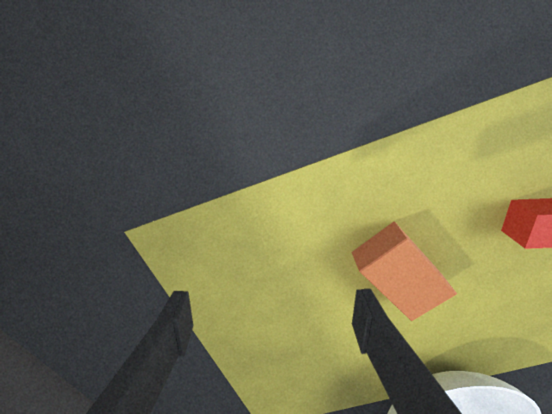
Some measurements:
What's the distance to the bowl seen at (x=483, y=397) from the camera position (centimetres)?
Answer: Approximately 35cm.
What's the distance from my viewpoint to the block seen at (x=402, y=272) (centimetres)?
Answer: Approximately 25cm.
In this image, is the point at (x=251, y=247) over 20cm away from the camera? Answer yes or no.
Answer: Yes.
